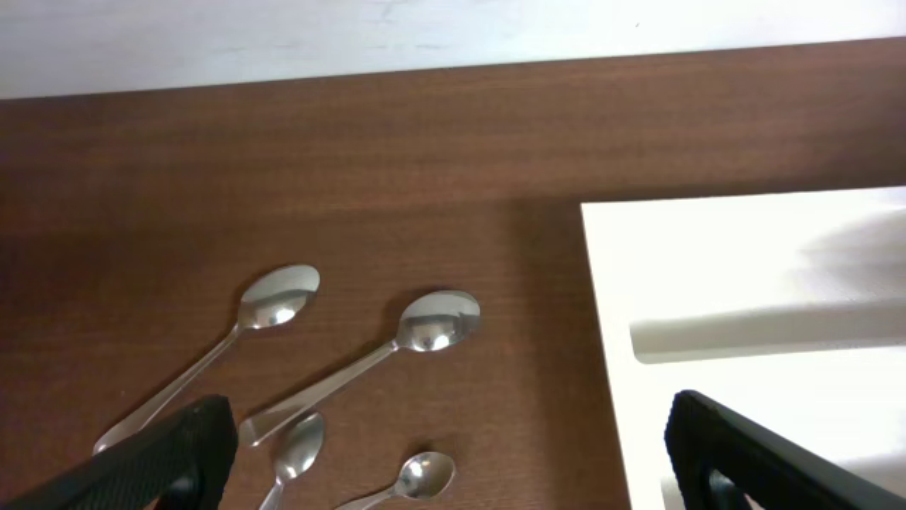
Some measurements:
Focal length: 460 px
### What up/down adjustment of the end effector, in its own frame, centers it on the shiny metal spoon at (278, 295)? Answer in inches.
down 4.1

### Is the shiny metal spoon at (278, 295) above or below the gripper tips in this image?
above

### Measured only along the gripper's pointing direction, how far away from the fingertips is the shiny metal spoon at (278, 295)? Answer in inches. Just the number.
8.8

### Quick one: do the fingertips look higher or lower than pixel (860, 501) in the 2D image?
higher

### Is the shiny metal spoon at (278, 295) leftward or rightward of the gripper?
left

